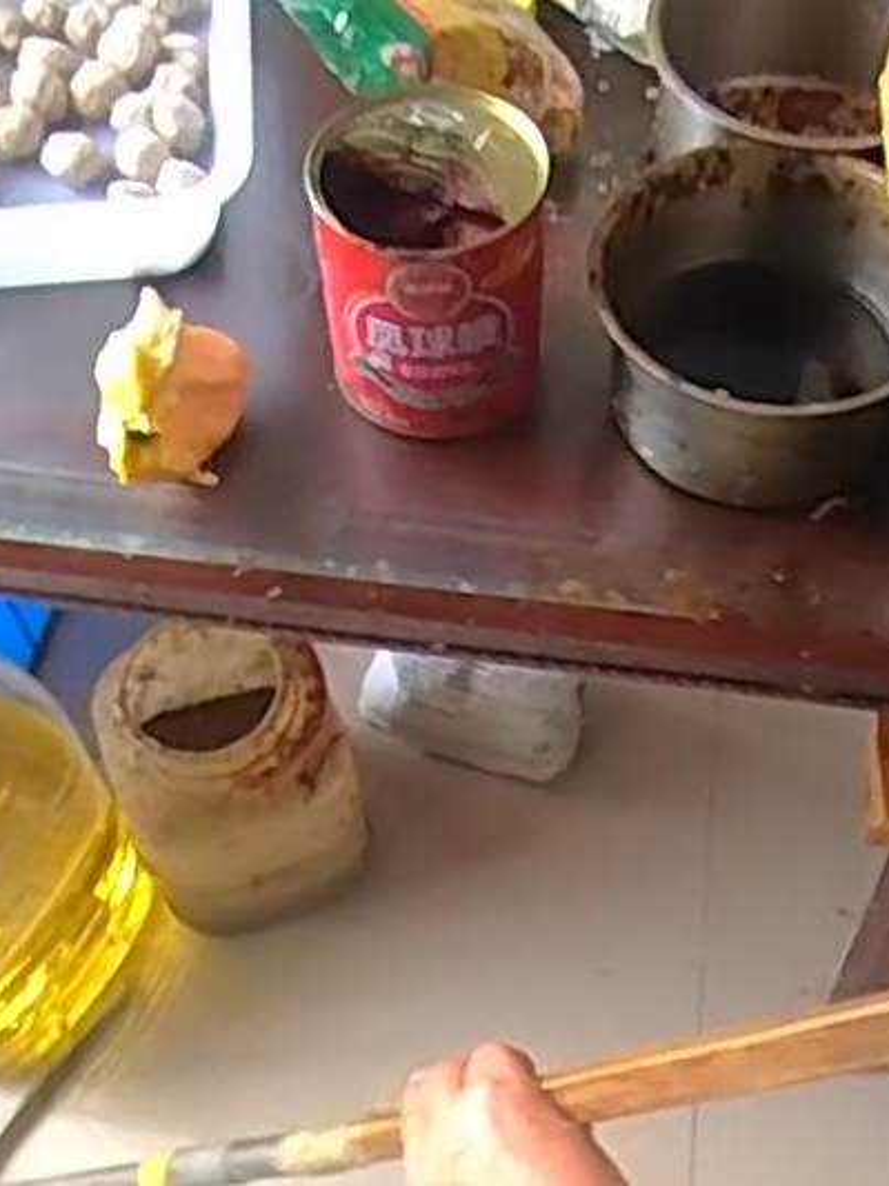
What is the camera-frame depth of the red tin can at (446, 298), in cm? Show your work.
Opposite edges: (426, 83), (426, 440)
Actual size across the view ≈ 15.8 cm
Apparent size = 440 − 83 = 357 px
Focal length ≈ 1460 px
Depth = focal length × actual size / apparent size = 1460 × 15.8 / 357 = 64.6 cm
